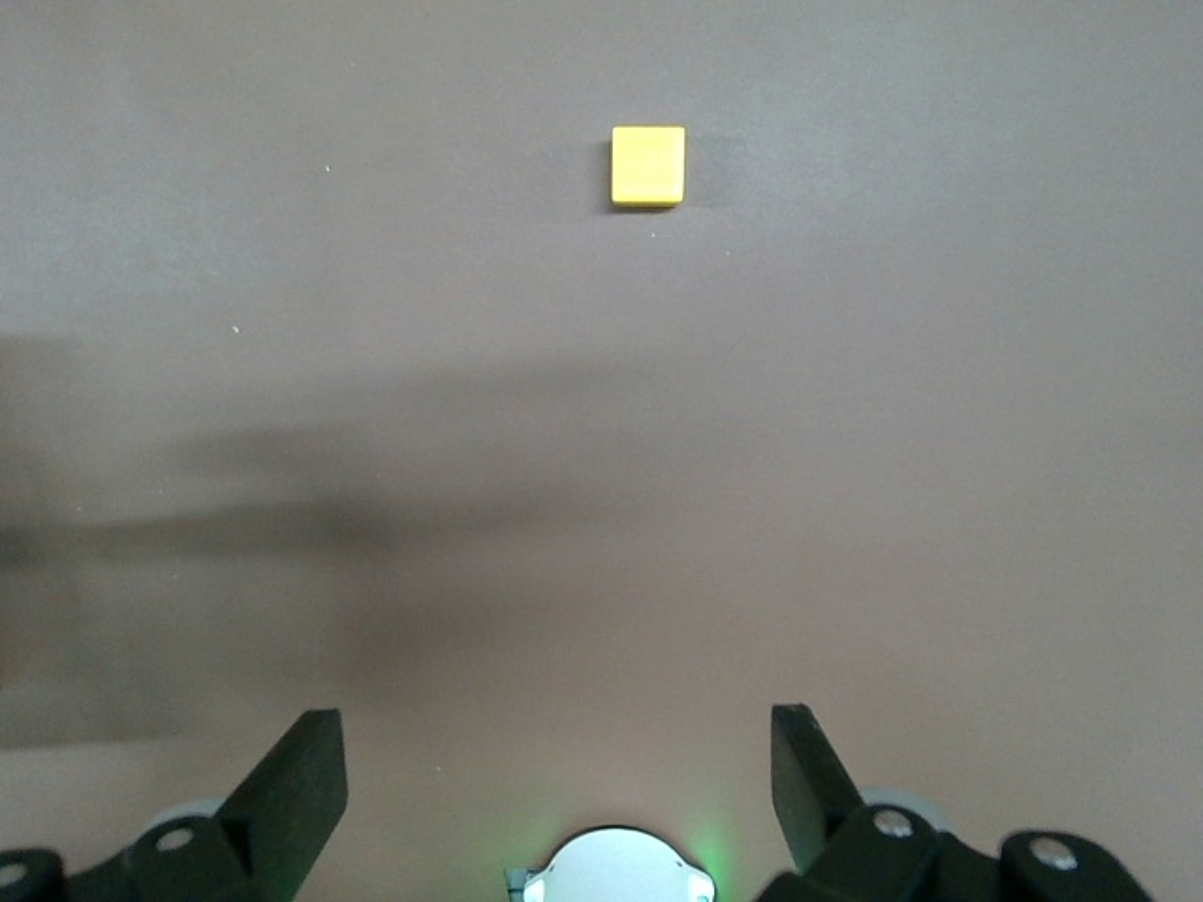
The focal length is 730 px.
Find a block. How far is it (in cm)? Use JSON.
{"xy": [645, 151], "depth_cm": 50.7}
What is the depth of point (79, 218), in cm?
57.4
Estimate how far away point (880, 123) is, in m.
0.530
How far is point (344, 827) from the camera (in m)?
0.723
